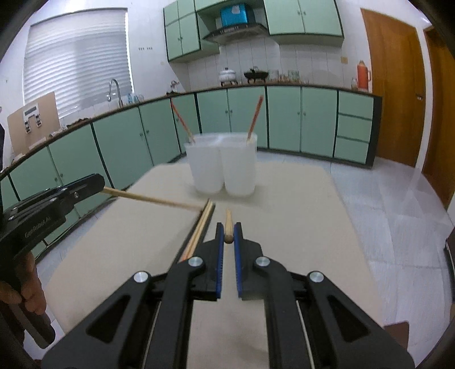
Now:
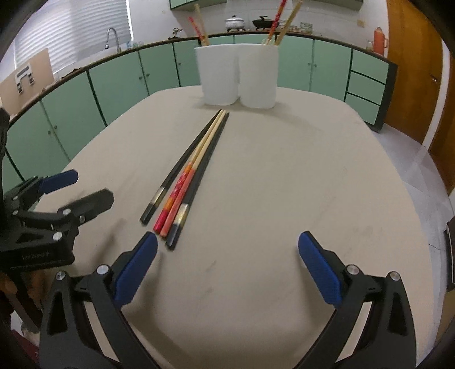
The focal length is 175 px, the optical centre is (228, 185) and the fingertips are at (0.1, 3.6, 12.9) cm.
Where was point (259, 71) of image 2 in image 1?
[238, 166]
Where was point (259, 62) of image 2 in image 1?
[238, 158]
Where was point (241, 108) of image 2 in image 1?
[225, 196]
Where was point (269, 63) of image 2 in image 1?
[246, 158]
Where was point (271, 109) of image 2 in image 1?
[252, 195]
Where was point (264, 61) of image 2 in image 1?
[242, 156]
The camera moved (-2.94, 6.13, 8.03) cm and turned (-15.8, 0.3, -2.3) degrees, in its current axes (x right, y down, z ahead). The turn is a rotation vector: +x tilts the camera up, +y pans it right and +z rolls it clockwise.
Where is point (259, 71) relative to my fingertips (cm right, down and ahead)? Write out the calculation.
In image 1: (238, 166)
Lens distortion: too large to triangulate
Depth: about 24.2 cm
Right of the camera: about 5.1 cm
Down from the camera: about -19.0 cm
Offset = (right, down, depth) - fingertips = (5.1, -19.0, 24.2) - (0.1, 3.6, 12.9) = (5.0, -22.6, 11.3) cm
Between the fingers? no
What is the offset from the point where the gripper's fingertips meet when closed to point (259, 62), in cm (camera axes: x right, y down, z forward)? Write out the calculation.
In image 1: (238, 158)
Lens distortion: too large to triangulate
Depth: about 22.9 cm
Right of the camera: about 5.0 cm
Down from the camera: about -20.0 cm
Offset = (right, down, depth) - fingertips = (5.0, -20.0, 22.9) - (0.1, 3.6, 12.9) = (4.9, -23.6, 10.0) cm
Between the fingers? no
